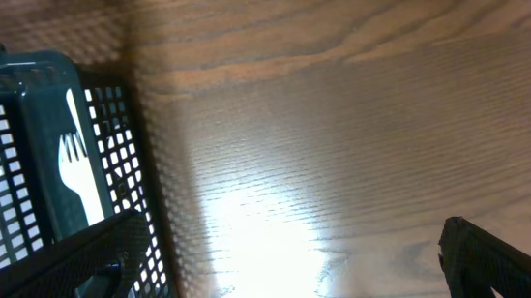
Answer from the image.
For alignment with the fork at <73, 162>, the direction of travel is left.
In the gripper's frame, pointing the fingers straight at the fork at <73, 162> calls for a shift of 19 cm to the left and 8 cm down.
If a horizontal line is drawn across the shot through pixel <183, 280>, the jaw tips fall above it.
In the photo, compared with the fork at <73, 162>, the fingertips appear lower.
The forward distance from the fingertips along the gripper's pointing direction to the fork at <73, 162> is 16 cm.
